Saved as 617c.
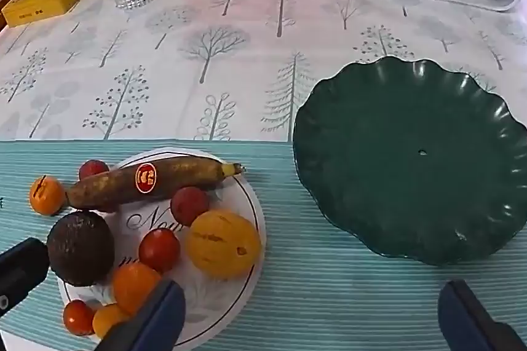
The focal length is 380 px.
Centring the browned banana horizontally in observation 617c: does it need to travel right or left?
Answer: right
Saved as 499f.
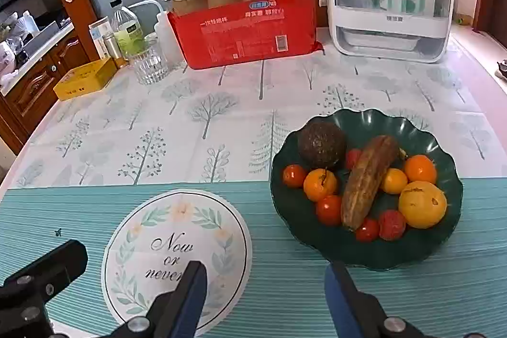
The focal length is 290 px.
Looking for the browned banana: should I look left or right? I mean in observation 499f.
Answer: right
